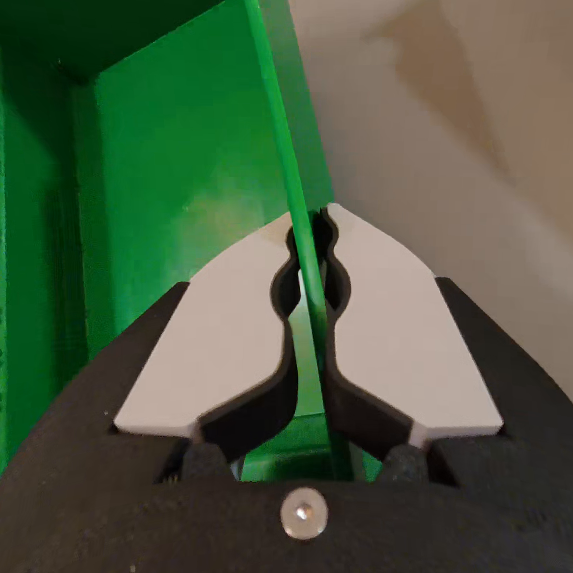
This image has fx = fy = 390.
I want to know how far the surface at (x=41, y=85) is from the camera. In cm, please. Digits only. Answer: 26.8
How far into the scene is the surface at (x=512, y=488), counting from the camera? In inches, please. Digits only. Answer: 2.3
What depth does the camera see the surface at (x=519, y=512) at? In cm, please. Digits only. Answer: 5.5
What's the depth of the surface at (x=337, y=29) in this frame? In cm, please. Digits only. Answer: 27.7
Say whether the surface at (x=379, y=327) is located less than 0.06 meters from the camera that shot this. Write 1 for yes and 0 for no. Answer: 0
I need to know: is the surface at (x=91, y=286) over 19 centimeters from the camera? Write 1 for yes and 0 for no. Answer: 1
